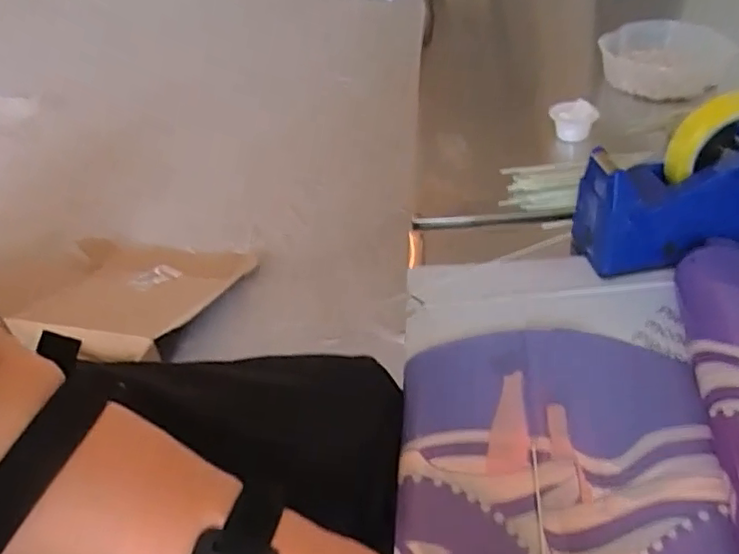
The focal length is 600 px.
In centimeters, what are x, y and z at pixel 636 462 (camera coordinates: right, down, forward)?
(16.5, 11.5, 36.9)

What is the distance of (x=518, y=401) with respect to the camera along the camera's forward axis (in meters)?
0.411

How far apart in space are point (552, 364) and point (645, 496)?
120mm

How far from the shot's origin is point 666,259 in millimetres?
485

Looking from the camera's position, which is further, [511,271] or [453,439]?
[511,271]

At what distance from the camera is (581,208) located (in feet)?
1.632

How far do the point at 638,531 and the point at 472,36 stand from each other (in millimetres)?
1173

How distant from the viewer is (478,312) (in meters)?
0.501

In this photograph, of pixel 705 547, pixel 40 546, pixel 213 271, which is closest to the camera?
pixel 40 546

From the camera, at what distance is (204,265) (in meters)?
1.316

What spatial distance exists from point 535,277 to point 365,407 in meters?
0.197

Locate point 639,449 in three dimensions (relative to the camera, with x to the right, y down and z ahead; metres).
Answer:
(0.171, 0.109, 0.376)

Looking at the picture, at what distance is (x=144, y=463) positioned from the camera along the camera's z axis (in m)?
0.271

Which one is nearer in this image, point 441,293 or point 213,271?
point 441,293

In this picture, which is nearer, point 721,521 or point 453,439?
point 721,521

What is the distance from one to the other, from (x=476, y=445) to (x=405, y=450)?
0.046 meters

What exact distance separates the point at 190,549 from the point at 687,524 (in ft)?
0.879

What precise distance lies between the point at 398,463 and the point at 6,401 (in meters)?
0.231

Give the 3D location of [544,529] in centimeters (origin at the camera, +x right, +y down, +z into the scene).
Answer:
(10.1, 14.5, 34.9)

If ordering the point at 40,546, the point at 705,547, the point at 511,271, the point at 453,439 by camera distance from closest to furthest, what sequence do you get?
1. the point at 40,546
2. the point at 705,547
3. the point at 453,439
4. the point at 511,271

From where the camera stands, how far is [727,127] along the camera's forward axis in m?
0.444

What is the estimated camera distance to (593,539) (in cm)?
33.9

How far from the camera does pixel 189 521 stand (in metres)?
0.261
